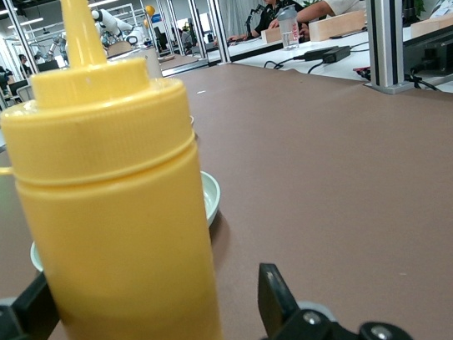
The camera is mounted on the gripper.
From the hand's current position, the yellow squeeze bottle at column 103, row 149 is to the left.
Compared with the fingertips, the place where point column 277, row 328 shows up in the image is lower.
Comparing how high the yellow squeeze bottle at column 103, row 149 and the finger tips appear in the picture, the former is higher.
